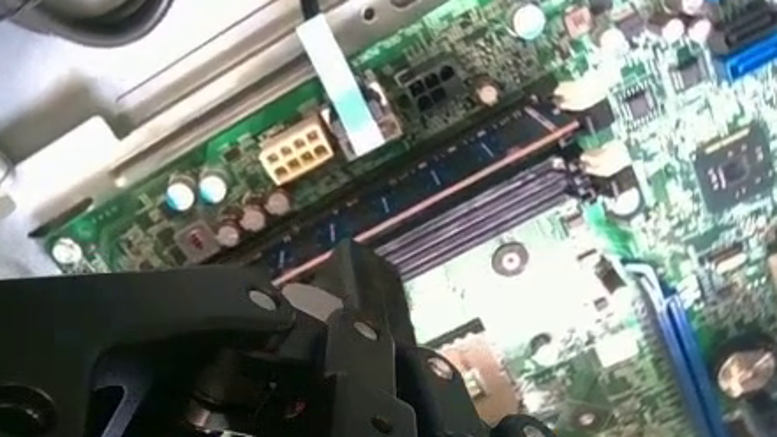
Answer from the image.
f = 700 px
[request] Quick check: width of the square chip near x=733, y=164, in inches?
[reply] 1 inch
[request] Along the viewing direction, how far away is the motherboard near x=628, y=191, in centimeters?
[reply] 21 centimeters
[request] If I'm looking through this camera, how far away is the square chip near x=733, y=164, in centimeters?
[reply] 21 centimeters
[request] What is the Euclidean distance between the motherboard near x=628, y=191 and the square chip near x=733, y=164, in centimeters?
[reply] 3 centimeters
